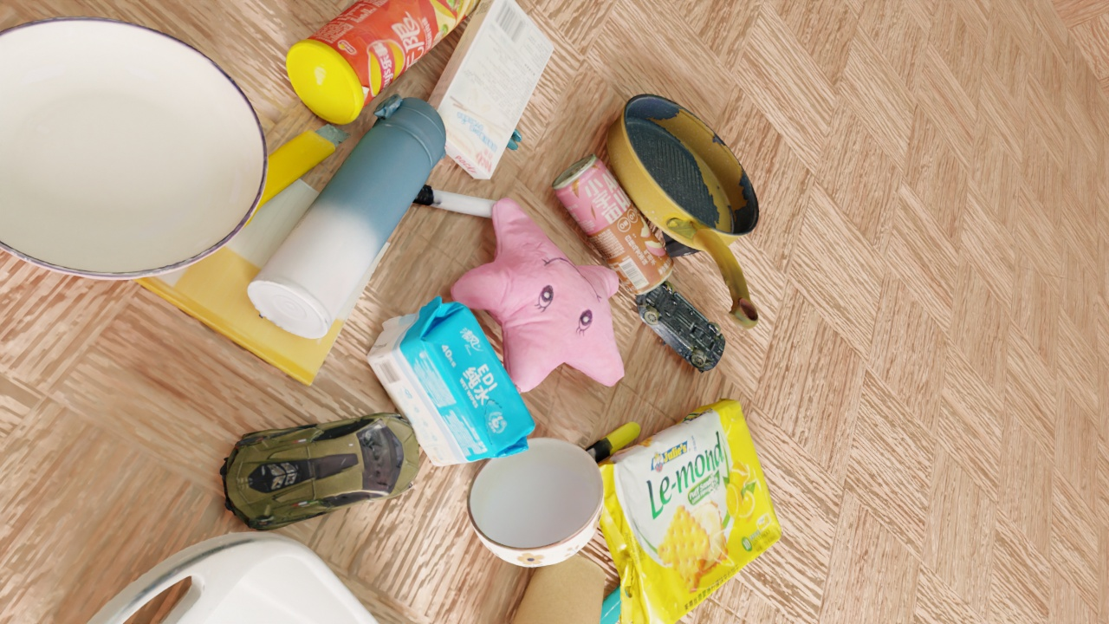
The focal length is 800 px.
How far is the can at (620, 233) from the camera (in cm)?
82.3
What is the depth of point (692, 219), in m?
0.782
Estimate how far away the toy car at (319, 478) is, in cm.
58.7
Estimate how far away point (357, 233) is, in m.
0.588
